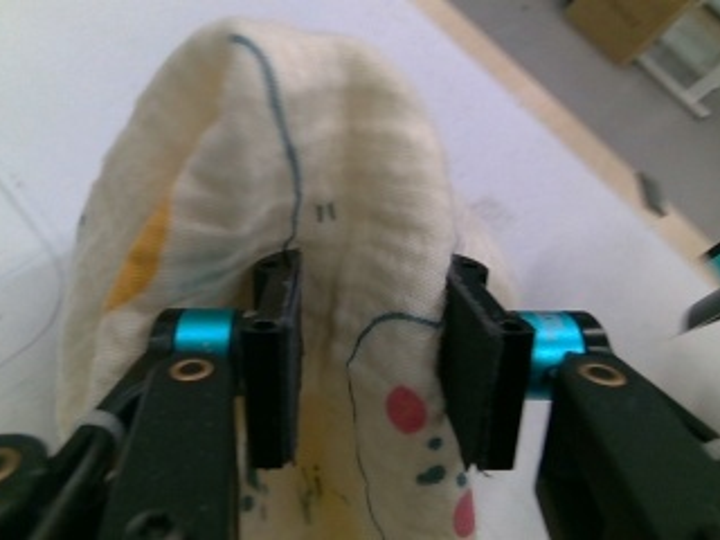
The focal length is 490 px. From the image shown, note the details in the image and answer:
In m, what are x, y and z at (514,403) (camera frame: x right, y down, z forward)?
(0.023, 0.020, 0.077)

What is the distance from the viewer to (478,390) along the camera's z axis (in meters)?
0.080

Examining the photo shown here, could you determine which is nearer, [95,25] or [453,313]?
[453,313]

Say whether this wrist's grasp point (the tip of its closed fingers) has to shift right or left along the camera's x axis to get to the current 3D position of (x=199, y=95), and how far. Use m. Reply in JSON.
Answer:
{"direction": "left", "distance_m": 0.030}

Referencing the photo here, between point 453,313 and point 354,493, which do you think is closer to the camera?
point 453,313

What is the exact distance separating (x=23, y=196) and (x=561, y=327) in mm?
169

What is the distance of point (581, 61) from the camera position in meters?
2.405

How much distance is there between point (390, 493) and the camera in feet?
0.339

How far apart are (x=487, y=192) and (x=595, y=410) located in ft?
0.786

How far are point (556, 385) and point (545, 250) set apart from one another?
0.230 metres

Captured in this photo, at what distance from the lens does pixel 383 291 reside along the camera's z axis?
0.097 meters

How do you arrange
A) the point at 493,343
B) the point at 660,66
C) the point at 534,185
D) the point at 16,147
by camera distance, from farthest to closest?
the point at 660,66
the point at 534,185
the point at 16,147
the point at 493,343

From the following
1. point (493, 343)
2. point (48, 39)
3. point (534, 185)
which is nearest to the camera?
point (493, 343)

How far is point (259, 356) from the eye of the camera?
0.074m

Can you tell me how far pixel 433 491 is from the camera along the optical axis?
9.9 centimetres

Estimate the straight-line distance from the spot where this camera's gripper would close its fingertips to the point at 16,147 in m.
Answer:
0.143

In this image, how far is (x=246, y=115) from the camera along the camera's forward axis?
0.089 meters

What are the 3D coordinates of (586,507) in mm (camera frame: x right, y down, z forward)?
(30, 32, 68)

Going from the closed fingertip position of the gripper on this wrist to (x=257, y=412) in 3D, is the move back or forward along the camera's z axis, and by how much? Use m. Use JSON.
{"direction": "back", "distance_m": 0.038}

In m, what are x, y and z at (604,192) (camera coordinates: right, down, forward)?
(0.172, -0.055, 0.360)

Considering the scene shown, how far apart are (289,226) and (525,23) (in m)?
2.617

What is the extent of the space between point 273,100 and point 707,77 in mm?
3521

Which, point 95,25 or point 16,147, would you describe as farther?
point 95,25

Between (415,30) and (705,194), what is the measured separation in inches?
93.83

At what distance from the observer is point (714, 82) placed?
284.0 centimetres

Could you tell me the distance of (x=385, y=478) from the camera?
0.103m

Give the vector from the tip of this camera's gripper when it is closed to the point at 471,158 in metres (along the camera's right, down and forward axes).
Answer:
(0.067, -0.075, 0.189)
